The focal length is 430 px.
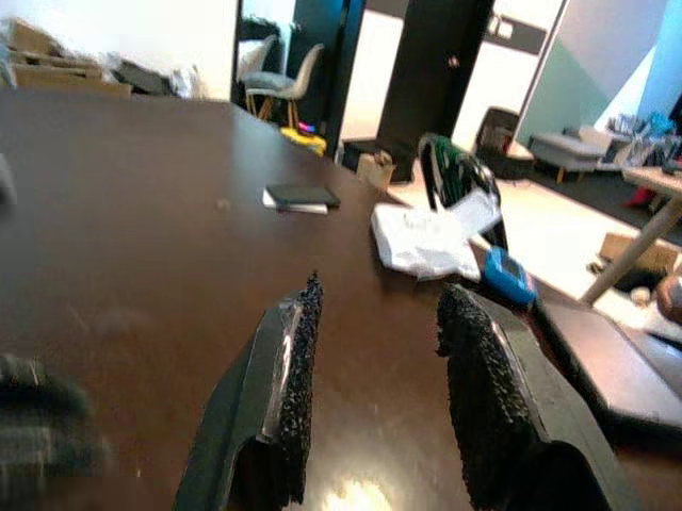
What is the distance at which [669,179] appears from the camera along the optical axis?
1.137 metres

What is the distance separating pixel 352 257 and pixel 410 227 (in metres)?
0.073

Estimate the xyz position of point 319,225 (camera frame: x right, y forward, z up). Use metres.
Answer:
(-0.024, 0.505, 0.030)

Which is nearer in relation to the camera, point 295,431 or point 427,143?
point 295,431

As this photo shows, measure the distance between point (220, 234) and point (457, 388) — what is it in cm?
37.9

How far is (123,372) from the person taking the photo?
0.884ft

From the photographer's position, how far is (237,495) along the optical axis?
0.064 metres

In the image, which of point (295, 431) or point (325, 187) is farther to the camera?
point (325, 187)

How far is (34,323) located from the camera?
0.287 m

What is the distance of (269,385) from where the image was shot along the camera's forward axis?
74 millimetres

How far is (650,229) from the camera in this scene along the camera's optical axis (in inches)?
44.93

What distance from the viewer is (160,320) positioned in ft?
1.035

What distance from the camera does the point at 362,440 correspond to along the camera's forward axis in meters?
0.257

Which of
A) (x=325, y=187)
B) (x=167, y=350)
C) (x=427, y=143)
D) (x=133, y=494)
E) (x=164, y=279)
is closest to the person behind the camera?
(x=133, y=494)

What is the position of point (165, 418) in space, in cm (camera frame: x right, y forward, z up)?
(-10.0, 24.7, -9.7)

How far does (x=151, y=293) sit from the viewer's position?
340 mm

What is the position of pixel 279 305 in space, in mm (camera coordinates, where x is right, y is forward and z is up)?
(-14, 98, -12)

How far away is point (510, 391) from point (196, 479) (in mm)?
52

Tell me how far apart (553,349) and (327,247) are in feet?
0.769

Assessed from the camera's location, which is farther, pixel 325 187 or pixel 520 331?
pixel 325 187

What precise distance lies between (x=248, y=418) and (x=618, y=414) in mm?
297

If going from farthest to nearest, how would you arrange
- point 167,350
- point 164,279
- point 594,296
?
1. point 594,296
2. point 164,279
3. point 167,350

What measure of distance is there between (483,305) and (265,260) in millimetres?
336
